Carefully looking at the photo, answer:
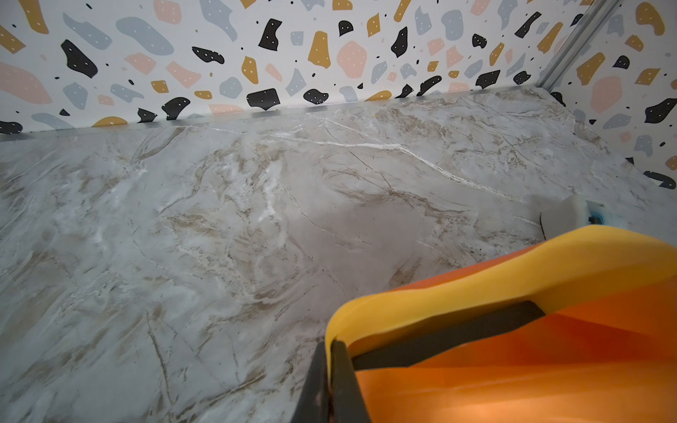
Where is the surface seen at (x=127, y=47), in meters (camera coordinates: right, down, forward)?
(-0.294, -0.230, 0.336)

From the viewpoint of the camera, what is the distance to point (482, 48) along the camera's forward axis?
48.4 centimetres

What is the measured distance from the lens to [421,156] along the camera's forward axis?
15.59 inches

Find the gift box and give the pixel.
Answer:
(446, 335)

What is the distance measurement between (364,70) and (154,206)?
0.413 meters

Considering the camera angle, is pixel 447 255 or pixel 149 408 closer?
pixel 149 408

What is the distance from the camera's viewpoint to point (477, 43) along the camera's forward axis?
472 mm

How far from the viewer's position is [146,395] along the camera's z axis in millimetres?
210

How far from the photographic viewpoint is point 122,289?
0.832ft

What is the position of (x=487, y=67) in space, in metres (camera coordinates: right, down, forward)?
(0.338, -0.315, 0.521)

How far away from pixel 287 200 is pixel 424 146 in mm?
255

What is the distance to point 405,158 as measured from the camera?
15.43 inches

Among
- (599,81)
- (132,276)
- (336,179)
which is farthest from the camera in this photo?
(599,81)

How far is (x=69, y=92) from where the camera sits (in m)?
0.356

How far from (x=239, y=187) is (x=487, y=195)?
0.370 meters

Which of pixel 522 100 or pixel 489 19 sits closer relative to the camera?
pixel 489 19

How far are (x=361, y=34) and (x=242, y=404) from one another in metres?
0.511

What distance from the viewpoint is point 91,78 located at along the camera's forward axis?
0.351 m
